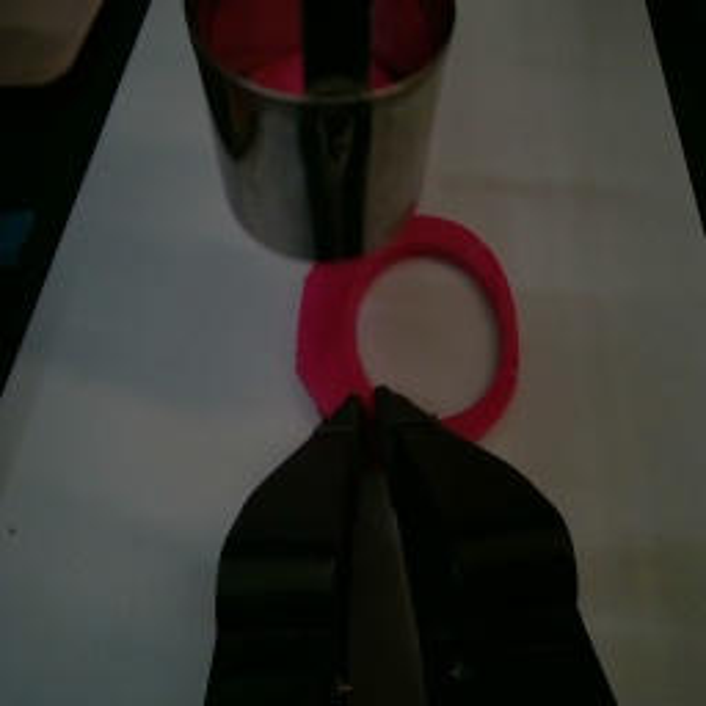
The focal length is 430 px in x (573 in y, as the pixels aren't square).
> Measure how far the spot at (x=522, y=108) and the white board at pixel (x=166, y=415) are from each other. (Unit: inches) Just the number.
7.0
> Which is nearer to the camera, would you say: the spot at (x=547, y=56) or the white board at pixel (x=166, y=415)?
white board at pixel (x=166, y=415)
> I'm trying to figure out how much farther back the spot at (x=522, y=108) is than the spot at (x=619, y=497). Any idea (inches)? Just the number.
2.1
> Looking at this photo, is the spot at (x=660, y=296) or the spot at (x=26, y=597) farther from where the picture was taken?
spot at (x=660, y=296)
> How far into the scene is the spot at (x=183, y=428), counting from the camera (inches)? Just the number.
5.9
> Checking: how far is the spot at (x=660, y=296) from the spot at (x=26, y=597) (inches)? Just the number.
9.2
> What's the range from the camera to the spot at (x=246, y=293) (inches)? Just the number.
6.5
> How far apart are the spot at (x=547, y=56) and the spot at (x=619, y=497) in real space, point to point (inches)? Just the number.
6.2
